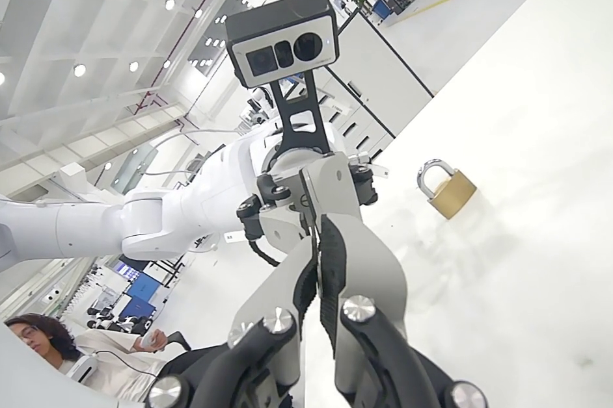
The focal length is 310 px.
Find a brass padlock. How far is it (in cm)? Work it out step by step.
Pixel: (450, 197)
Edges: (429, 199), (458, 170)
Size in pixels = sqrt((458 - 429)^2 + (199 - 170)^2) = 41 px
Real size ≈ 4.0 cm
Depth = focal length * real size / size in pixels = 310 * 4.0 / 41 = 30.2 cm
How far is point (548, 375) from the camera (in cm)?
17.7
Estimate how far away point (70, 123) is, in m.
4.968
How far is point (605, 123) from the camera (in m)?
0.238
